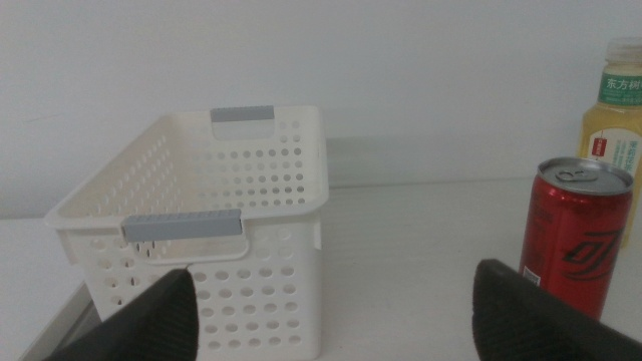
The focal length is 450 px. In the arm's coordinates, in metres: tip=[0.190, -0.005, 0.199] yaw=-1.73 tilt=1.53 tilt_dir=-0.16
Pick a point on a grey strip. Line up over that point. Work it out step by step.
Grey strip: pixel (55, 321)
Spot straight below the gripper: below the image
Gap right in the image ≈ -0.249 m
Gap up in the image ≈ 0.227 m
Image right, in the arm's axes = (cos(yaw), sin(yaw)) = (cos(-1.73), sin(-1.73)) = (-0.159, -0.987)
Image up, in the arm's axes = (-sin(yaw), cos(yaw)) = (0.987, -0.159)
Move = gap right × image right + gap up × image up = -0.249 × (-0.159, -0.987) + 0.227 × (0.987, -0.159) = (0.264, 0.210) m
New position = tip + move = (0.190, -0.005) + (0.264, 0.210) = (0.454, 0.205) m
Distance to move = √(0.264² + 0.210²) = 0.337 m
Lined up to begin with (within 0.02 m)? 0.337 ≥ 0.02, so no
